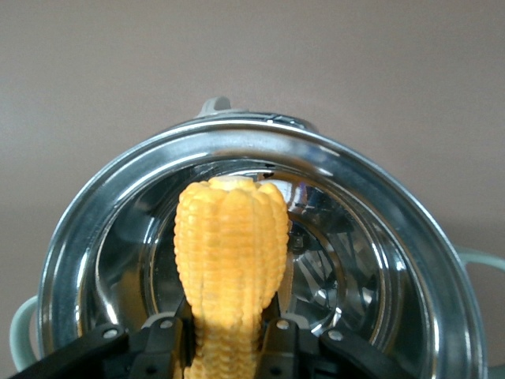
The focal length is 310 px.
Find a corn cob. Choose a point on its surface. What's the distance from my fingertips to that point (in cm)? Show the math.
Where the fingertips would meet: at (234, 301), depth ≈ 16.4 cm
Corn cob: at (229, 260), depth ≈ 11.9 cm
Ahead = object depth - fingertip depth = 11.9 - 16.4 = -4.5 cm
Right of the fingertips ≈ 0.1 cm
Down from the fingertips ≈ -3.2 cm
Total distance = √(ahead² + right² + down²) = √((-4.5)² + 0.1² + (-3.2)²) = 5.5 cm
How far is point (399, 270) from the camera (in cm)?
18.2
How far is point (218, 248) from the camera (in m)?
0.118
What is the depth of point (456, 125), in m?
0.258
